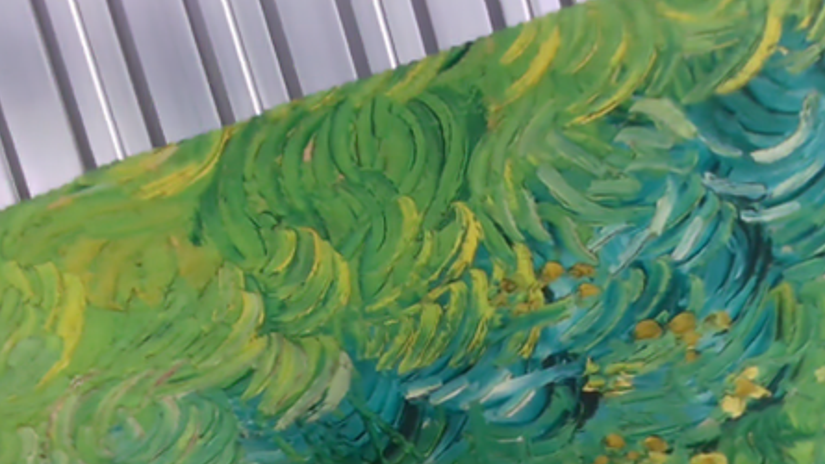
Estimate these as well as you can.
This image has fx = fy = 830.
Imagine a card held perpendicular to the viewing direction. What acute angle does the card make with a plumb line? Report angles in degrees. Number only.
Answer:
88
